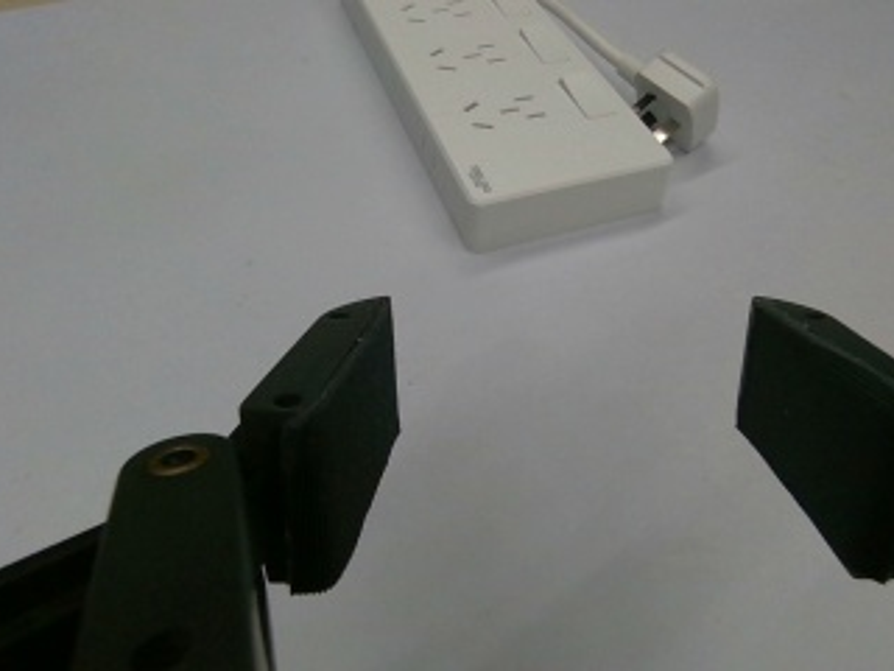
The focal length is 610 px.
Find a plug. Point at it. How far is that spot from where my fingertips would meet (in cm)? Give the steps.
Where the fingertips would meet: at (585, 346), depth ≈ 11.2 cm
Plug: at (677, 104), depth ≈ 25.5 cm
Ahead = object depth - fingertip depth = 25.5 - 11.2 = 14.3 cm
Right of the fingertips ≈ 5.2 cm
Down from the fingertips ≈ -10.0 cm
Distance = sqrt(ahead^2 + right^2 + down^2) = sqrt(14.3^2 + 5.2^2 + (-10.0)^2) = 18.2 cm
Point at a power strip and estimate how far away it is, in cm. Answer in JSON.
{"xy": [546, 160], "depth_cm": 22.8}
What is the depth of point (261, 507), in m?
0.072
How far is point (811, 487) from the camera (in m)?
0.089
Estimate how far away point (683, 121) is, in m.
0.261
